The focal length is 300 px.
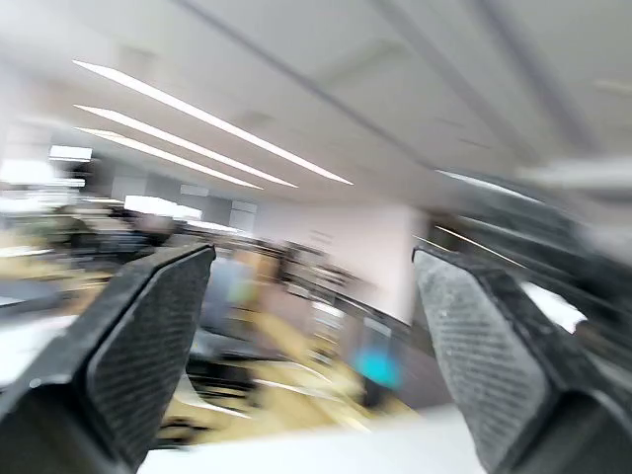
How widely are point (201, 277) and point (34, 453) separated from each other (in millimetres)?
53

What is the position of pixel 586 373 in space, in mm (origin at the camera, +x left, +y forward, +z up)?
(-44, 48, -20)

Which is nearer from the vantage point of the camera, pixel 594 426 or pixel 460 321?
pixel 594 426

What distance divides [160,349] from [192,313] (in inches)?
0.64

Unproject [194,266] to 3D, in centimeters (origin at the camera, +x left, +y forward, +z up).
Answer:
(3.4, 8.4, -0.5)

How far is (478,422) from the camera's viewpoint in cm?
6.5

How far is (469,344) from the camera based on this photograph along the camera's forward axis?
0.07m

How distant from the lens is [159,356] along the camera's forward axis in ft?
0.22

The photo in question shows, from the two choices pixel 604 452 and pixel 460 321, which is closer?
pixel 604 452

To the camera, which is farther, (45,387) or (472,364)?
(472,364)

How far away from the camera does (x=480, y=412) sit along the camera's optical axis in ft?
0.21

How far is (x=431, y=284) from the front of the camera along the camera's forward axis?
86mm

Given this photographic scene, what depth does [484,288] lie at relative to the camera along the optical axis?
2.51 inches

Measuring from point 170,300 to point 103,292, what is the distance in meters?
0.01

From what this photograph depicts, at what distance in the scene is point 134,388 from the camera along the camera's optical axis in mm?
60

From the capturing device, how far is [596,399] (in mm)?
44

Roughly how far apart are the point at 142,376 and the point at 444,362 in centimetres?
7.2

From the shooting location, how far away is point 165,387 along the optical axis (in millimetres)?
71

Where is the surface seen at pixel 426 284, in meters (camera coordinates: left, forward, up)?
(-0.033, 0.089, -0.011)
